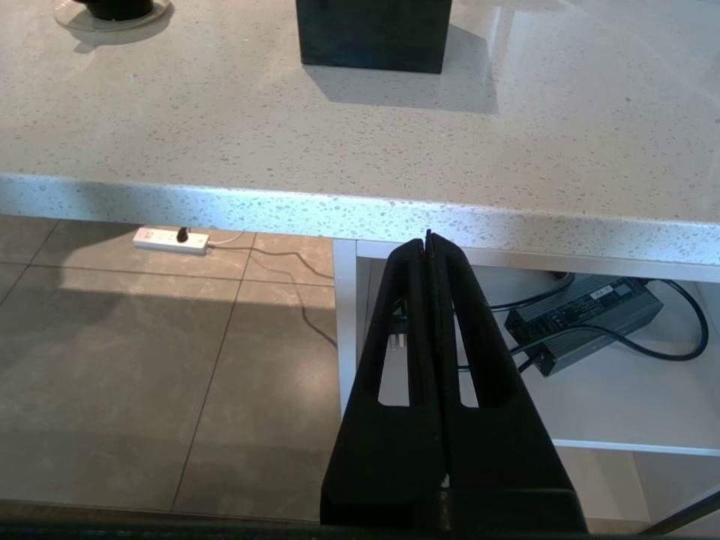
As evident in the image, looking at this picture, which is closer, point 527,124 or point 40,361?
point 527,124

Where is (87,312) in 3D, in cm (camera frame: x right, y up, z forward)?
(-80.1, -12.4, 145.2)

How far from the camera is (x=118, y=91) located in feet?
1.22

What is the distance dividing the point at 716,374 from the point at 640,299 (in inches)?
6.04

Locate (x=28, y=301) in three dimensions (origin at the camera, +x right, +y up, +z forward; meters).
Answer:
(-0.991, -0.093, 1.485)

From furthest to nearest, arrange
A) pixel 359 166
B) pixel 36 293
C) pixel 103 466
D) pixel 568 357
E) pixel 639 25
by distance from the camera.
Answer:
pixel 36 293
pixel 103 466
pixel 568 357
pixel 639 25
pixel 359 166

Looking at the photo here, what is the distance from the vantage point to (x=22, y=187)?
327mm

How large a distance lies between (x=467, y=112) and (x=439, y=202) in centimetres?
9.7

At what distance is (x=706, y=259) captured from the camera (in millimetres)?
326

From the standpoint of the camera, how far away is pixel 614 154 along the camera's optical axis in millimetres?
334

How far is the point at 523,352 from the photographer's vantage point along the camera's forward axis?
65.7 cm

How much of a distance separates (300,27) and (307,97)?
0.07 m

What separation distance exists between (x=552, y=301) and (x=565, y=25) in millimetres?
365

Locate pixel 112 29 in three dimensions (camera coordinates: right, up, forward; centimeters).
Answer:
(-21.6, 21.1, 43.1)

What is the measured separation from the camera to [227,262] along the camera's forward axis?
1.53 m

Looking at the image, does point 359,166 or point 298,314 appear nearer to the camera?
point 359,166

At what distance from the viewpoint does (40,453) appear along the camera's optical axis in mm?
1235

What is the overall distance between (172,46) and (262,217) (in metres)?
0.20

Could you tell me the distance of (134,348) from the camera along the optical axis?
4.527ft

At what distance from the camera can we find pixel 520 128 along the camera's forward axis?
34.8 centimetres

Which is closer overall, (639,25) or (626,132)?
(626,132)

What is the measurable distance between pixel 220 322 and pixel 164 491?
46.3 cm

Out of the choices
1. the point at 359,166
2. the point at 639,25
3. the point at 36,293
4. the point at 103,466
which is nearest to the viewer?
the point at 359,166
